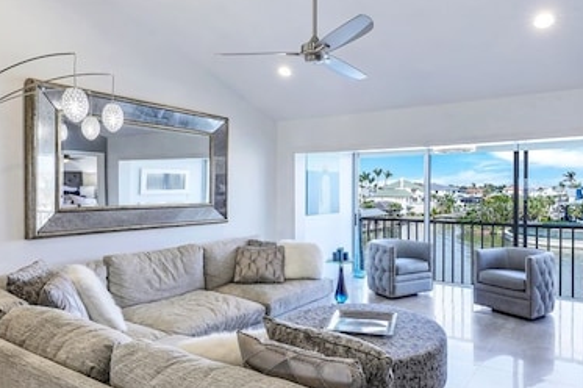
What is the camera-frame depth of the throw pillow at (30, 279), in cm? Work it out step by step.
Edges: (41, 260), (21, 299)
Real span across the line of sight: about 26.8 cm
Span in the image = sqrt((41 - 21)^2 + (299 - 260)^2) = 44 px
Focal length: about 430 px
Distance = focal length * real span / span in the image = 430 * 26.8 / 44 = 261.9 cm
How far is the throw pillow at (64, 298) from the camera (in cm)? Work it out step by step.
Edges: (38, 298), (88, 313)
Real span across the line of sight: about 30.6 cm
Span in the image = sqrt((88 - 38)^2 + (313 - 298)^2) = 52 px
Distance = focal length * real span / span in the image = 430 * 30.6 / 52 = 253.0 cm
